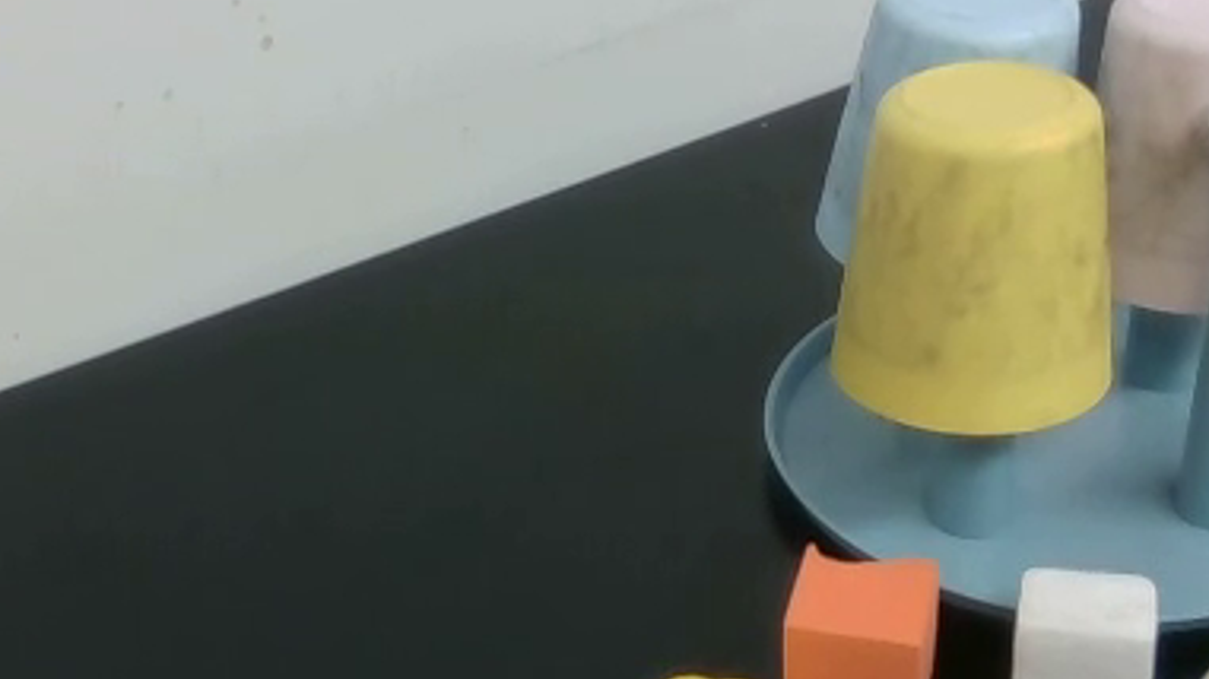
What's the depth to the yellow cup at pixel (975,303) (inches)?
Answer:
Close to 22.0 inches.
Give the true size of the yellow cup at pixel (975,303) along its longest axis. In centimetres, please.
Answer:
That's around 10.8 centimetres.
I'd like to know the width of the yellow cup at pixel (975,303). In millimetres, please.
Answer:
It measures about 71 millimetres.
